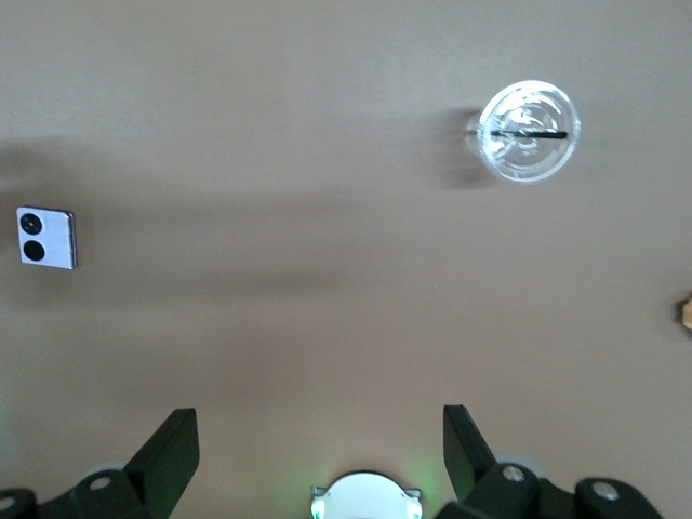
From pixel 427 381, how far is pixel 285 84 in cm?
47.5

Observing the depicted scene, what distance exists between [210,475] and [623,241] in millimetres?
754

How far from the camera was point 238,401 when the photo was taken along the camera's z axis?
67.7 centimetres

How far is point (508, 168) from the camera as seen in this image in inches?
16.60

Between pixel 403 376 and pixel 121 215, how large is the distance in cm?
48.3

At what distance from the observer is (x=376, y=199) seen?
0.574m

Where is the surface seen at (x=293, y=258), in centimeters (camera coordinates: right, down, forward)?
(-7.9, -0.3, 60.4)

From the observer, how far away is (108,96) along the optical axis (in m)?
0.553

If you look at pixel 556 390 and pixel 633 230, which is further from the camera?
pixel 556 390

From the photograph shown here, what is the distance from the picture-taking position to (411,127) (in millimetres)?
545

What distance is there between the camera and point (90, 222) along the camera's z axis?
23.76 inches

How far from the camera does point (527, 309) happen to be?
609 millimetres

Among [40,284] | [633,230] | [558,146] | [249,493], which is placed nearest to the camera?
[558,146]

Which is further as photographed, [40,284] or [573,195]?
[40,284]

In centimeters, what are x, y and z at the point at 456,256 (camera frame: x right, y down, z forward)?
(15.3, -0.6, 59.1)

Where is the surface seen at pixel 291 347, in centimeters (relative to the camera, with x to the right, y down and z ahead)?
(-8.8, 13.3, 64.4)

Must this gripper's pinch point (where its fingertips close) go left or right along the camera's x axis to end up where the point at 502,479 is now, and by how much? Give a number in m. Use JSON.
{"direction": "right", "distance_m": 0.048}

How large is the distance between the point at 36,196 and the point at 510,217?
2.209 ft

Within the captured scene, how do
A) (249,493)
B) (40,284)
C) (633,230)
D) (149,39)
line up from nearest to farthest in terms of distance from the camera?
(149,39), (633,230), (40,284), (249,493)

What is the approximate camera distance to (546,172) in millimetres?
418

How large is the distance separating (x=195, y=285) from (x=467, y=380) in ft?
1.441

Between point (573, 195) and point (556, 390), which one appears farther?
point (556, 390)

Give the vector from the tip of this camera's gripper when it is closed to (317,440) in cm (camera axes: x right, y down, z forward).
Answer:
(-4.1, 23.8, 52.8)

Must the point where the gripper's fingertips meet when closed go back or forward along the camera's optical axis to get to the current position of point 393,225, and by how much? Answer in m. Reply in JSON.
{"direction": "forward", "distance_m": 0.419}

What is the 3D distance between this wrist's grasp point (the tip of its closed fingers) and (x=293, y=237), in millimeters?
447

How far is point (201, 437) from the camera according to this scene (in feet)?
2.299

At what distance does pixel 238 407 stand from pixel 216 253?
260 millimetres
